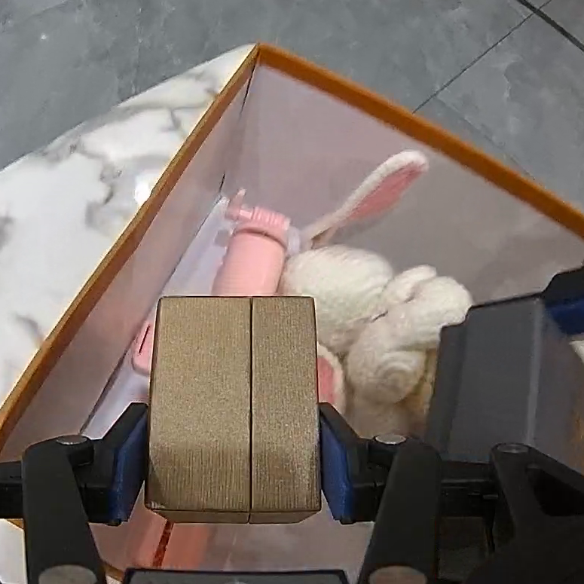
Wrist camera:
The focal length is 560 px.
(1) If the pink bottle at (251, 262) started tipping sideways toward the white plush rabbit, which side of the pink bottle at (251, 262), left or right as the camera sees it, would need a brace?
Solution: right
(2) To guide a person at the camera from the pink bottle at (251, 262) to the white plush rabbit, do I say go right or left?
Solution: right
